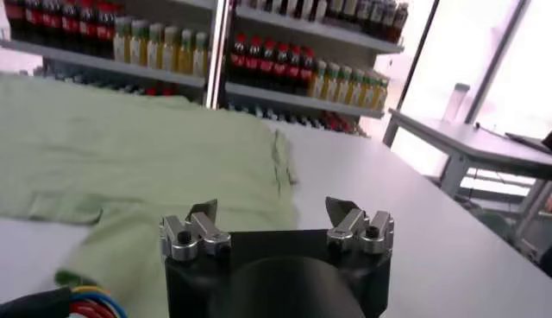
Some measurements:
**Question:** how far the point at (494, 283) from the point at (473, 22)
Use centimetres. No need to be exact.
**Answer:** 215 centimetres

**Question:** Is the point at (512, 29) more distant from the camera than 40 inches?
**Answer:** yes

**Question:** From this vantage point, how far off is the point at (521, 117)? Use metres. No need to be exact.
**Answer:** 2.24 metres

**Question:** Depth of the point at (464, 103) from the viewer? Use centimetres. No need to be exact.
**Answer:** 219 centimetres

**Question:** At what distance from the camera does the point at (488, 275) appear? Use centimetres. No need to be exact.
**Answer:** 38 centimetres

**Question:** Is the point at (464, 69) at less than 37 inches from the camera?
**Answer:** no

